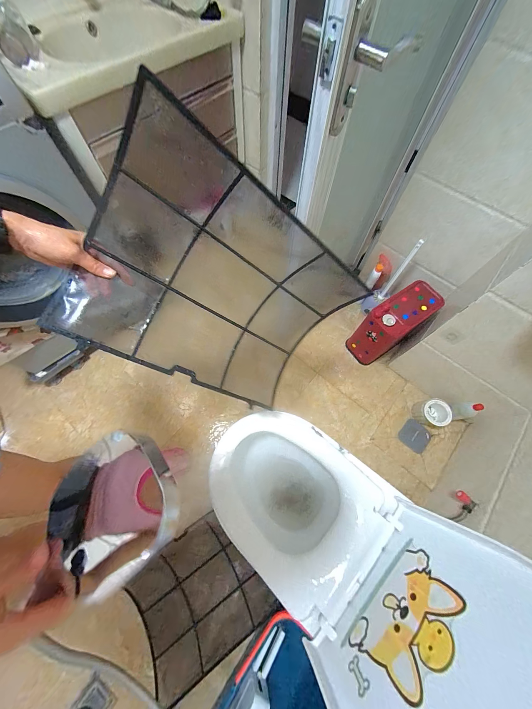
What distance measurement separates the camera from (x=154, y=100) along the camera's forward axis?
0.270 meters

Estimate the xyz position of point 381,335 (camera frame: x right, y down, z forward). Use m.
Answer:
(0.469, -0.075, 0.999)

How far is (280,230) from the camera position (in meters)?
0.399

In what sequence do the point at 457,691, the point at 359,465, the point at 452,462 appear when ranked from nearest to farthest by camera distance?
the point at 457,691
the point at 359,465
the point at 452,462

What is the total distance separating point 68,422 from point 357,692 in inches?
49.40

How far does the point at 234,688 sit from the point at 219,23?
2.232m

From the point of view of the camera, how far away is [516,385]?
0.810 meters

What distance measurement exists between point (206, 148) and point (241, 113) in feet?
3.860

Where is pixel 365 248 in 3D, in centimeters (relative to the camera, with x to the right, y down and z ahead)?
(50.3, -53.4, 124.0)

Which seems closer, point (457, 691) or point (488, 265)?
point (457, 691)

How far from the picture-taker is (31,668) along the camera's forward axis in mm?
802

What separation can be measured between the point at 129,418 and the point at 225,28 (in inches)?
60.97

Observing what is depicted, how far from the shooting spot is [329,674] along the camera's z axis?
1.463 ft

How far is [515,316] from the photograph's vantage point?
0.663 m

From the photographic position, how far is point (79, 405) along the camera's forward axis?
1112 millimetres

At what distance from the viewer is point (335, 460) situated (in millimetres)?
662

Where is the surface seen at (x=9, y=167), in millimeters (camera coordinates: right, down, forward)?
(-632, -462, 608)

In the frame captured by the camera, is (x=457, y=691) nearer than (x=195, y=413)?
Yes

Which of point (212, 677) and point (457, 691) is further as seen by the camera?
point (212, 677)

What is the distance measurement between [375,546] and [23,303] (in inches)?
48.56

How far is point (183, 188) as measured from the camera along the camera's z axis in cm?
35.9

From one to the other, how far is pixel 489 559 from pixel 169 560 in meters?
0.948

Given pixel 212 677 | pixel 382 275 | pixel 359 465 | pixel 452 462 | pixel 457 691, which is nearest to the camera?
pixel 457 691
